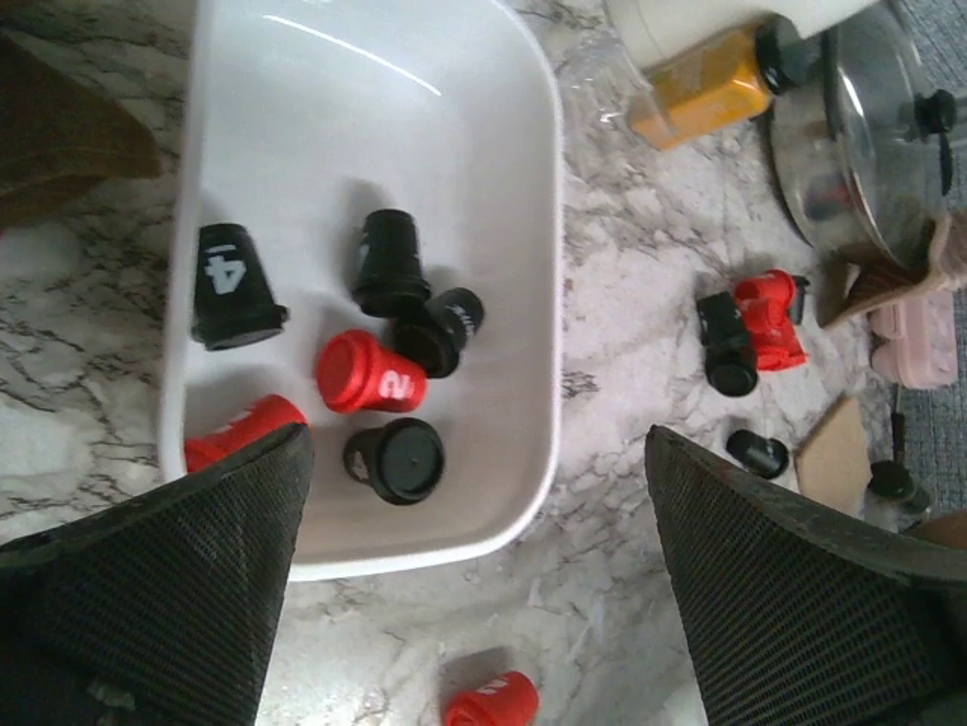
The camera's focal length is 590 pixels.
gripper left or right of the black coffee capsule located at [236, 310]?
(a) right (b) left
-> (a)
Hey, the place where the black coffee capsule located at [236, 310] is: how would the brown cloth located at [68, 139] have to move to get there, in the camera's left/right, up/down and forward/back?
(a) 31 millimetres right, 46 millimetres down and 43 millimetres forward (b) 31 millimetres left, 46 millimetres down and 43 millimetres forward (c) 31 millimetres left, 46 millimetres up and 43 millimetres forward (d) 31 millimetres right, 46 millimetres up and 43 millimetres forward
-> (a)
